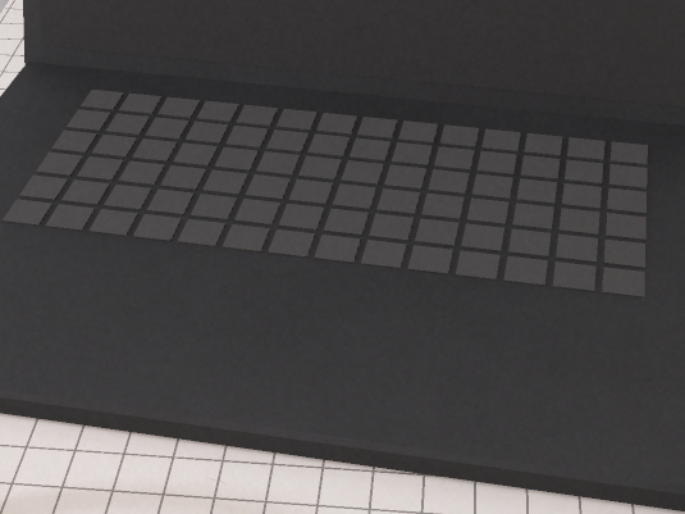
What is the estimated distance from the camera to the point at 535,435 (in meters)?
0.449

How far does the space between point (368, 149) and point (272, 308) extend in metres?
0.118

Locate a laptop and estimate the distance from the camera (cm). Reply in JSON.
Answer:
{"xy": [357, 221], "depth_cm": 54.8}

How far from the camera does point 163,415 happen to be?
0.458 m

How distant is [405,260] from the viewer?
528 millimetres

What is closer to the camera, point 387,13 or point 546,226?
point 546,226

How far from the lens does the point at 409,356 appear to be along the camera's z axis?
481 millimetres

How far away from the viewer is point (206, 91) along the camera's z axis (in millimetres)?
635

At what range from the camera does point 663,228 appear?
0.546m

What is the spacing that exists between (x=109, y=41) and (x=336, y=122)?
4.93 inches

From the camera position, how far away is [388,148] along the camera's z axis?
59.3cm

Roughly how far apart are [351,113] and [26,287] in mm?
184

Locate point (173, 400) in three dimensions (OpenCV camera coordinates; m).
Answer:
(-0.060, 0.051, 0.463)

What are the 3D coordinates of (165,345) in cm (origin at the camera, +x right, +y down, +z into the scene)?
(-6.5, 3.3, 48.6)

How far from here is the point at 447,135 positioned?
60.2 cm

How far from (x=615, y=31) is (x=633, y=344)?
0.582ft
